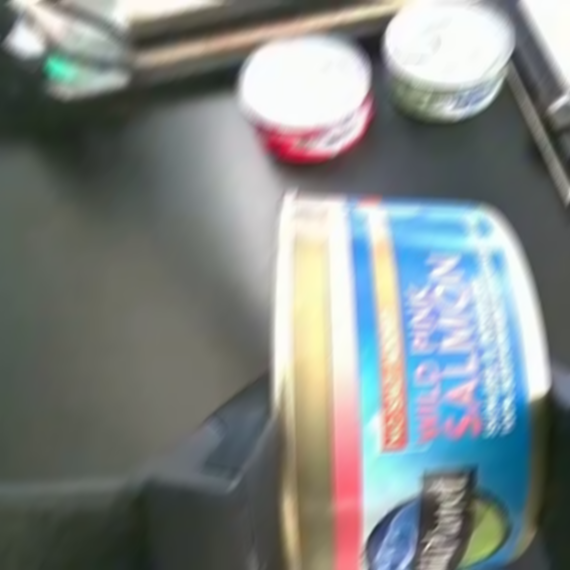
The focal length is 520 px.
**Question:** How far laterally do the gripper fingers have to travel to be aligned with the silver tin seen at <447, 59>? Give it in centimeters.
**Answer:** right 4.7

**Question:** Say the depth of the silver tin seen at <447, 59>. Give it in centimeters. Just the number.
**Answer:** 34.5

